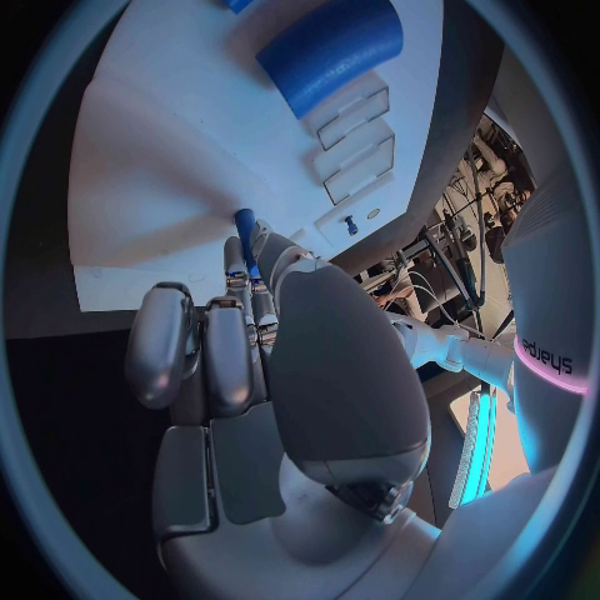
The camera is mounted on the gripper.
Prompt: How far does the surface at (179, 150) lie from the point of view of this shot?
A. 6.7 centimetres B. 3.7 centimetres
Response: A. 6.7 centimetres

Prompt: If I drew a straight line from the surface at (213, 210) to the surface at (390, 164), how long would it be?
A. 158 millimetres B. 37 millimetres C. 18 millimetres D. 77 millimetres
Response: A. 158 millimetres

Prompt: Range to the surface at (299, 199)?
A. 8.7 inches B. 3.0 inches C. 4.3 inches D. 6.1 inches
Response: D. 6.1 inches

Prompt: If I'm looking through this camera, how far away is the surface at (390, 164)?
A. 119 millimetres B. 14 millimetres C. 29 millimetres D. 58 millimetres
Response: A. 119 millimetres

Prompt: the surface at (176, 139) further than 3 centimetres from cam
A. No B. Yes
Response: B. Yes

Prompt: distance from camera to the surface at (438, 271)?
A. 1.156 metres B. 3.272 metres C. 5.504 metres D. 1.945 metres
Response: A. 1.156 metres

